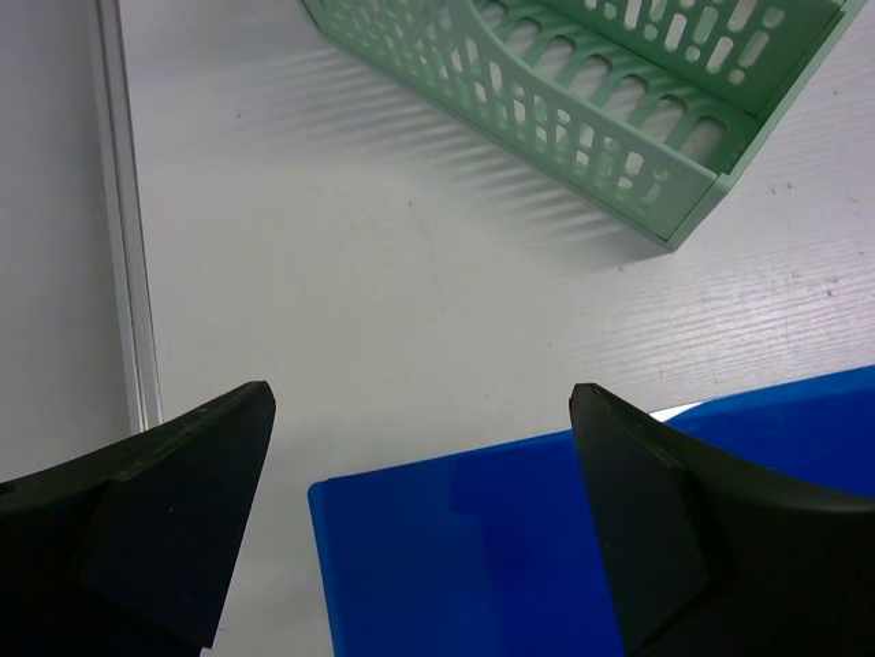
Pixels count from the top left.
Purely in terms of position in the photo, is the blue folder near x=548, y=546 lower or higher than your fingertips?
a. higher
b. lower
b
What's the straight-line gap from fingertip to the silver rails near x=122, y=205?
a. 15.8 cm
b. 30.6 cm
b
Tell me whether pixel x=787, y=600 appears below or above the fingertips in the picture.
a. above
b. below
b
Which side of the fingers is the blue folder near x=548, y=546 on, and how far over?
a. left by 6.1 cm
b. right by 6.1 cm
b
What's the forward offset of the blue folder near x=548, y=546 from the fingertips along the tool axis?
0.6 cm
